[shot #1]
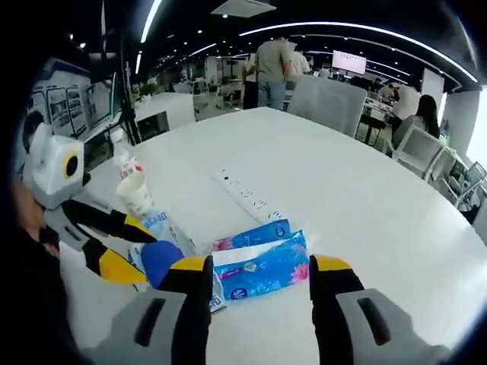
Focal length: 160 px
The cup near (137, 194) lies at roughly 0.237 m from the camera.
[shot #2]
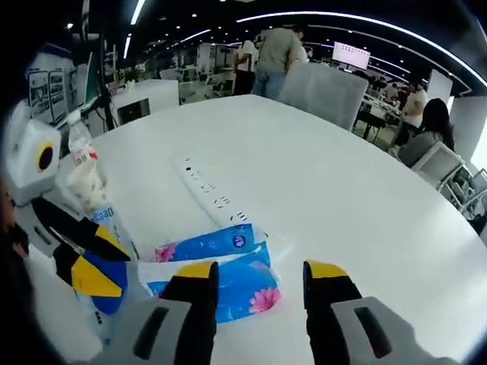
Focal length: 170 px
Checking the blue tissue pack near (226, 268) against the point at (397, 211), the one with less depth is the blue tissue pack near (226, 268).
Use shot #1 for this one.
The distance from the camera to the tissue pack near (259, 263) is 0.195 m.
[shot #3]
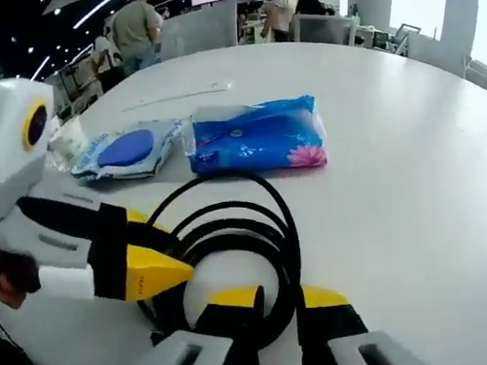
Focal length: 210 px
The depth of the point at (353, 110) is 0.275 m.
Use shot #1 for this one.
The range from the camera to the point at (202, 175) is 0.405 m.
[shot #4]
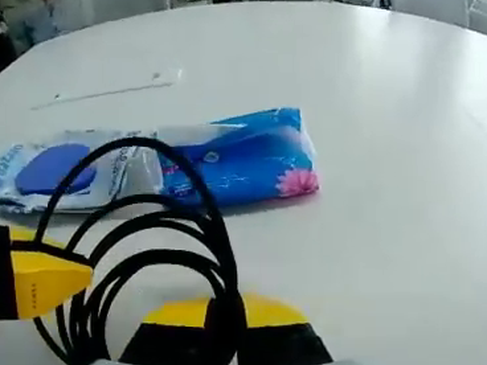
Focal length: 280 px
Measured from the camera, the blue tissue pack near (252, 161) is 0.240 m away.
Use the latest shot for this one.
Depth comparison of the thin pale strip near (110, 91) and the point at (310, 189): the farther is the thin pale strip near (110, 91).
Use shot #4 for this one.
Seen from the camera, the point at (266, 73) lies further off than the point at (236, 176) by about 0.182 m.
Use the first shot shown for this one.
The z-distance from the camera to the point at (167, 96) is 2.029 m.
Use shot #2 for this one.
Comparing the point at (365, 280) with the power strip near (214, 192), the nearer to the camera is the point at (365, 280).
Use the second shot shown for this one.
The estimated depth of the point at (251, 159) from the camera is 0.380 m.
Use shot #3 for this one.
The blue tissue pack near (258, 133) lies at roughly 0.206 m from the camera.
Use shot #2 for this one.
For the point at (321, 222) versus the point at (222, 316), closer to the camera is the point at (222, 316).
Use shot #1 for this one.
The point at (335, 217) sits 0.308 m from the camera.
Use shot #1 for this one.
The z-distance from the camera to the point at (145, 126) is 1.696 m.
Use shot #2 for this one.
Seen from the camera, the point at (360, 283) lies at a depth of 0.163 m.
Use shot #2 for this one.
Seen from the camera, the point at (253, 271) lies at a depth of 0.148 m.
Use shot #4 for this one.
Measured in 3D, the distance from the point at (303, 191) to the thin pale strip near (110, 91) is 0.356 m.
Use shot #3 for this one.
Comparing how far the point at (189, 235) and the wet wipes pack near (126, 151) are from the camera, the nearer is the point at (189, 235).
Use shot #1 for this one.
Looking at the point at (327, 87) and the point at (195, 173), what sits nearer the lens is the point at (195, 173).
